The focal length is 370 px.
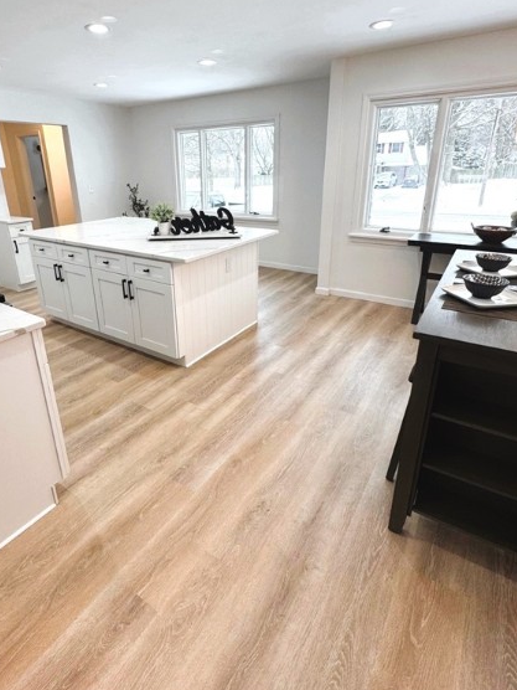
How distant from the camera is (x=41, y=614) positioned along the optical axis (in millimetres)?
1352

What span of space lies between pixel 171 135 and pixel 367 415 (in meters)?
5.48

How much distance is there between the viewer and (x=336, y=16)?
8.26 ft

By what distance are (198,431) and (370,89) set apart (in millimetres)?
3590

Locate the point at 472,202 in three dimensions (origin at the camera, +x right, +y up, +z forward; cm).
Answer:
(204, 139, 367)

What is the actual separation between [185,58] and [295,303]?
274cm

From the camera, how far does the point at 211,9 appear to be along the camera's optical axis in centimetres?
230

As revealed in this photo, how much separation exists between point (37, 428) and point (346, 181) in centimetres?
374

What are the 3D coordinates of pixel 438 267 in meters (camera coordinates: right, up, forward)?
(1.78, 0.81, 3.88)

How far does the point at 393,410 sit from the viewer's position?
8.10ft

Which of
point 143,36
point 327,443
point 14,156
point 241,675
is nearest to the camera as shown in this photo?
point 241,675

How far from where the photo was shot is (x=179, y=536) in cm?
165

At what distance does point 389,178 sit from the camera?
3.88 metres

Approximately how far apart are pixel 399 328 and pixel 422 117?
2.05 meters

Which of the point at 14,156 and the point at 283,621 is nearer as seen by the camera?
the point at 283,621

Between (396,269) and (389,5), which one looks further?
(396,269)

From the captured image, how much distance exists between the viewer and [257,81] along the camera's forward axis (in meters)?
4.39

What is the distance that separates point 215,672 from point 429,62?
173 inches

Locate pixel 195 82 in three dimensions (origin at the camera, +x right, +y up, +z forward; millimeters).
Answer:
(-800, 3313, 4304)

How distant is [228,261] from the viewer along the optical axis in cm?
299

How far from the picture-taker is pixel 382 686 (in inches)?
49.6

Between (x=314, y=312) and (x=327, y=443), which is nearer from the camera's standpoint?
(x=327, y=443)

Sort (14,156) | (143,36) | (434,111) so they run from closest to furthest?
(143,36)
(434,111)
(14,156)
